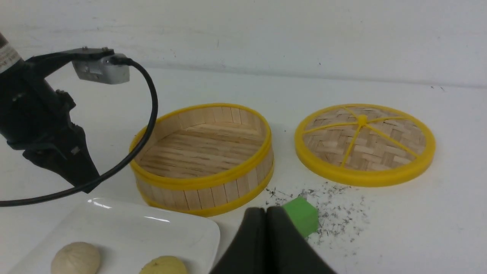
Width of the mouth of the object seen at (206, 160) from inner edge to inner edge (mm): 206
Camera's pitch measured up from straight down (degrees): 58
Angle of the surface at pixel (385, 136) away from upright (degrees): 81
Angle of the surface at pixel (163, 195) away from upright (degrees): 1
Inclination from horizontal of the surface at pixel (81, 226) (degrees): 2
